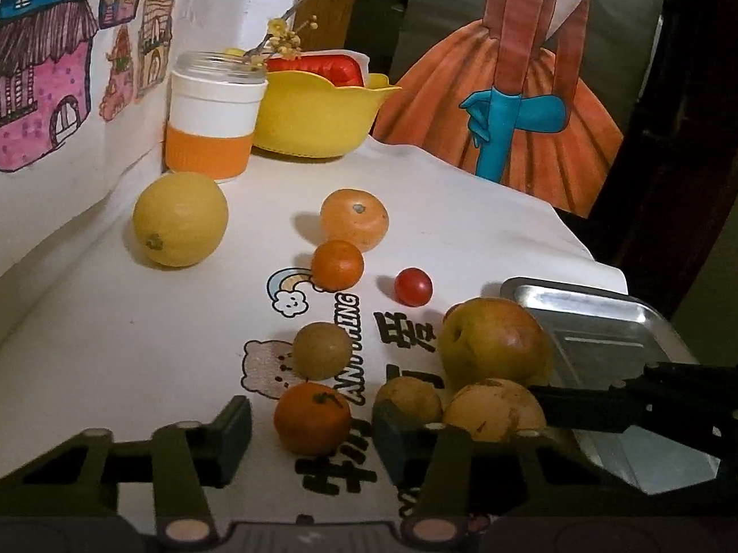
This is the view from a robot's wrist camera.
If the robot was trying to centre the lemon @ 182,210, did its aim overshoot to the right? Yes
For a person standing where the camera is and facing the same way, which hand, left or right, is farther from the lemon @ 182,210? Right
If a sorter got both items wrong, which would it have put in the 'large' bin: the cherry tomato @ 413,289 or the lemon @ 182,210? The cherry tomato
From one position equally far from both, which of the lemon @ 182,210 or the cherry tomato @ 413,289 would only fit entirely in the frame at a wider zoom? The lemon
